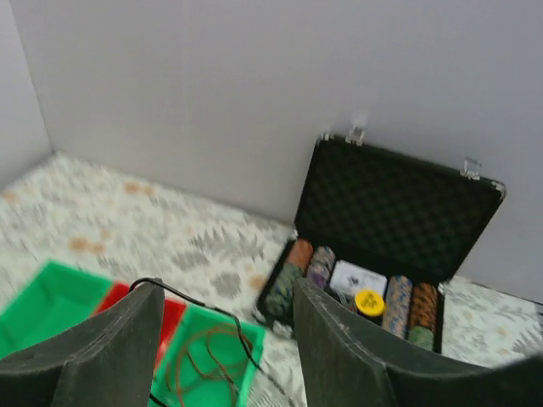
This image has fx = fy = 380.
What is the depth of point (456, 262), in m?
0.662
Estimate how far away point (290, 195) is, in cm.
78.7
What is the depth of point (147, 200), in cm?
85.9
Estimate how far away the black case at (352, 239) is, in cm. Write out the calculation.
Real span: about 29.7 cm
Edge pixels: (296, 218), (452, 276)
Span in pixels = sqrt((452 - 296)^2 + (276 - 218)^2) = 166 px
Depth = focal length * real span / span in pixels = 380 * 29.7 / 166 = 68.0 cm
